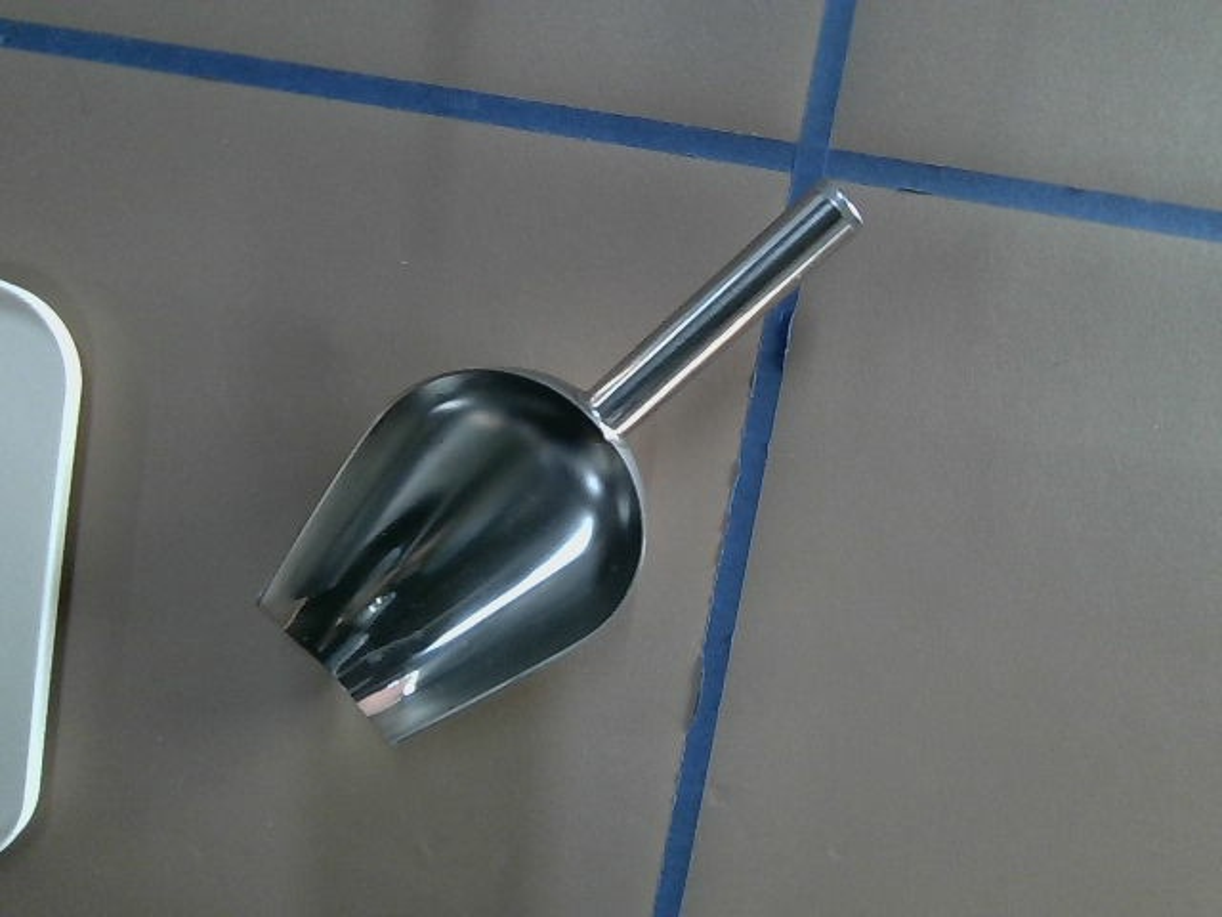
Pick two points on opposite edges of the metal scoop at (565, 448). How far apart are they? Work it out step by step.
Real size ≈ 23.9 cm
Edge pixels: (330, 670), (839, 191)
Apparent size = √((839 - 330)² + (670 - 191)²) = 699 px
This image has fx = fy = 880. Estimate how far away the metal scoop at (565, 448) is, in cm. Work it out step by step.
Depth = focal length · real size / apparent size = 880 · 23.9 / 699 = 30.1 cm
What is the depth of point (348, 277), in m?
0.315
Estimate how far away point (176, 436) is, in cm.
32.5
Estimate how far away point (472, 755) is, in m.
0.333
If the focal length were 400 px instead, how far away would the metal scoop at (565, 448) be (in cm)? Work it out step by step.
Depth = focal length · real size / apparent size = 400 · 23.9 / 699 = 13.7 cm
